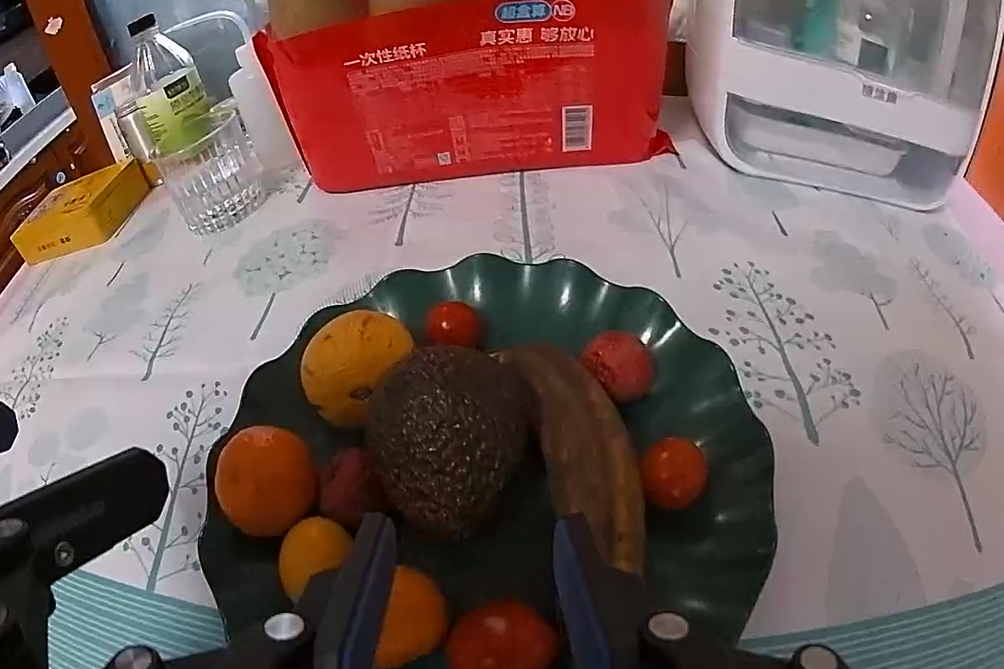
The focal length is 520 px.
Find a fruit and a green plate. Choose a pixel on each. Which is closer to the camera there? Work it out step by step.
Fruit: pixel (356, 346), depth ~ 20.8 cm
Green plate: pixel (709, 553), depth ~ 17.3 cm
Comparison: 17.3 < 20.8
Closer to the camera: green plate
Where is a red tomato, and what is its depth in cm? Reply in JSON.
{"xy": [502, 645], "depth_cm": 15.4}
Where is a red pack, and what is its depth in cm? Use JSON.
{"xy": [479, 78], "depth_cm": 30.2}
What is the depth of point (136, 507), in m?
0.10
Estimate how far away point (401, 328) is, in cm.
22.0
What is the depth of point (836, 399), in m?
0.22
